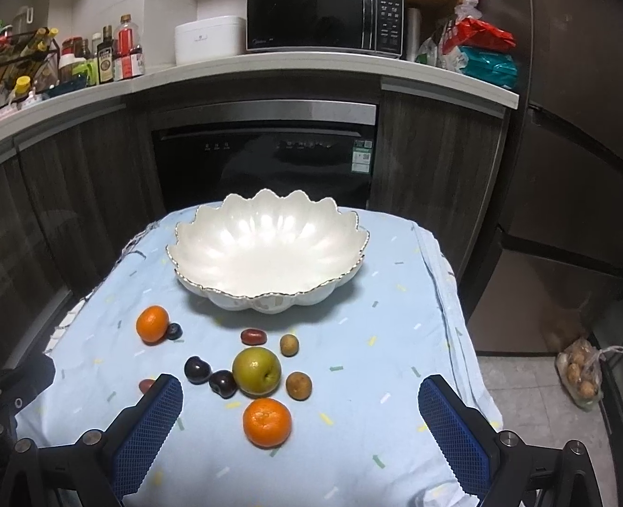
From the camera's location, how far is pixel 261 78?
0.566m

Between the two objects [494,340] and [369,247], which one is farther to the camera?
[494,340]

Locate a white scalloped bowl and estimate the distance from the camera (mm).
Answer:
(267,258), 447 mm

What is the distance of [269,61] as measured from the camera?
517 millimetres

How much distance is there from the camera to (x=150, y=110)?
0.614 metres

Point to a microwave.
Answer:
(325, 17)

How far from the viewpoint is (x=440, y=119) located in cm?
57.3

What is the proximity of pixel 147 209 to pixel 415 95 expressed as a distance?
0.787m

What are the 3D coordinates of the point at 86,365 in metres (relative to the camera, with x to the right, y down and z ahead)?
(-0.284, 0.131, 0.257)

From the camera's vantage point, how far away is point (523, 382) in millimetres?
740

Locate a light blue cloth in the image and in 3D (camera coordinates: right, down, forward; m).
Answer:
(344, 474), at (0.031, 0.187, 0.191)

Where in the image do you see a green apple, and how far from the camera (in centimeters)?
(257, 371), 24.4 centimeters

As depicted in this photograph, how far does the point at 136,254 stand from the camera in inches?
17.78

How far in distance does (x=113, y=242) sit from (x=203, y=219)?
36.7 centimetres

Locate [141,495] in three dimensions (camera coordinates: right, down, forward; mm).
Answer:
(-152, 208, 151)

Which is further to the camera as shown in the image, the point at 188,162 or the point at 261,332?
the point at 188,162

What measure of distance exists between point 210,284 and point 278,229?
0.560 feet

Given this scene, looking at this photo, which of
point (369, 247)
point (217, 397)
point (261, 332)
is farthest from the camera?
point (369, 247)

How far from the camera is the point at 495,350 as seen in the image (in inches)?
31.82

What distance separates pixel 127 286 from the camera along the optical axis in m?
0.386

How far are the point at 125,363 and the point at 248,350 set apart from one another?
0.546 ft
